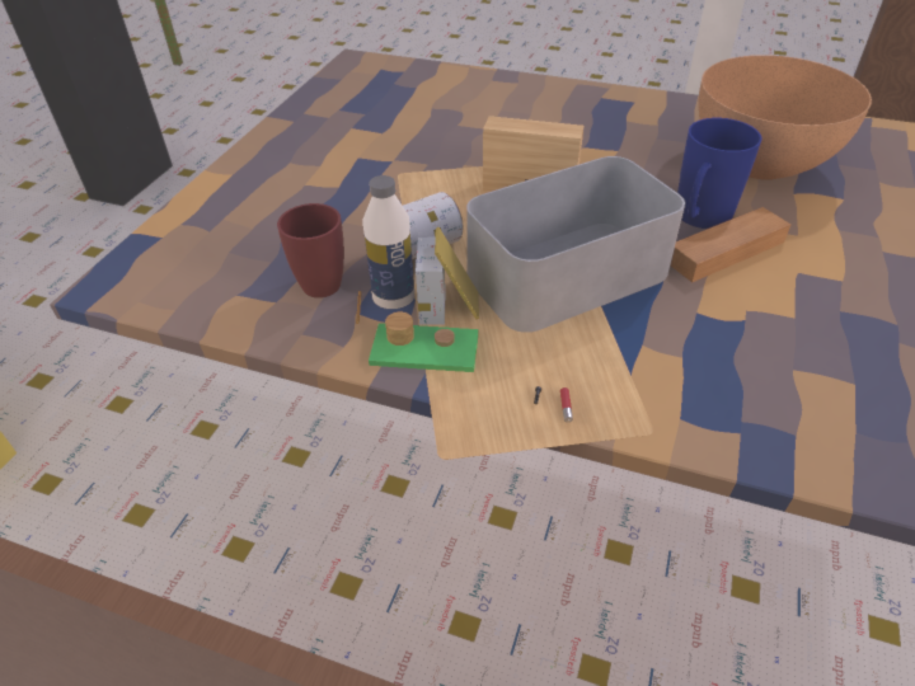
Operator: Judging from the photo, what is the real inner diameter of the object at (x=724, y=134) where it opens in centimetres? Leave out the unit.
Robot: 9.3
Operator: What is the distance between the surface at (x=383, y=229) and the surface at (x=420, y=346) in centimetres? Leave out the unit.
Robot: 14.8
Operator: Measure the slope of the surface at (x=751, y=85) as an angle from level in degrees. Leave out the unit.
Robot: 73
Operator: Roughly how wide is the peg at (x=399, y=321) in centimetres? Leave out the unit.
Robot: 3.3
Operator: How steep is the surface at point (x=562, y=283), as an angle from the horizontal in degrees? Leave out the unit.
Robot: 90
